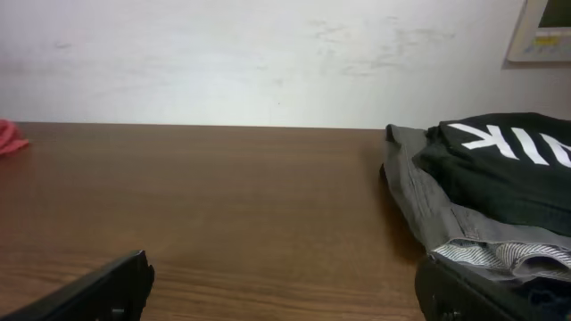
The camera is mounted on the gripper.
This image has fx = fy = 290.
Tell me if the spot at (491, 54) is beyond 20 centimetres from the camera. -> yes
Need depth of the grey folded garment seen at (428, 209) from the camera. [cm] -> 29.4
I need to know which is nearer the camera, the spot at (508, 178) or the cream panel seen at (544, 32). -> spot at (508, 178)
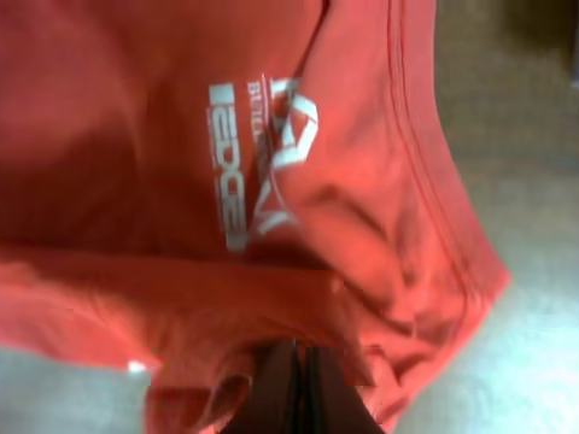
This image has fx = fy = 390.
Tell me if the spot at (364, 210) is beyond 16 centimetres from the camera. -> yes
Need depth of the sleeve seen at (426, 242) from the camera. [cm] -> 21.0
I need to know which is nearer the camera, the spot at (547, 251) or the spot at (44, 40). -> spot at (547, 251)
